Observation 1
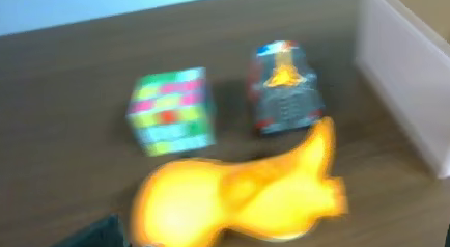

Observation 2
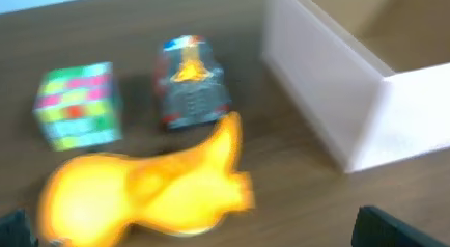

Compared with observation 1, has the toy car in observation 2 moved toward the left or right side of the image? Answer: Left.
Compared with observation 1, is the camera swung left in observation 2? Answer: No.
